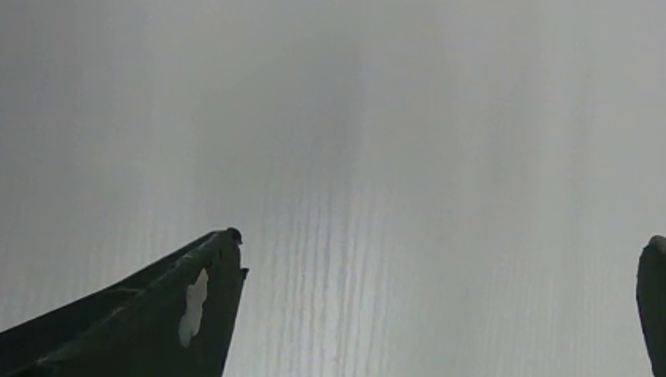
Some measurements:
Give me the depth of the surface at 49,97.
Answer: 24.9 centimeters
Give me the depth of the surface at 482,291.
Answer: 32.0 centimeters
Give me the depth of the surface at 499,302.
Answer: 32.4 centimeters
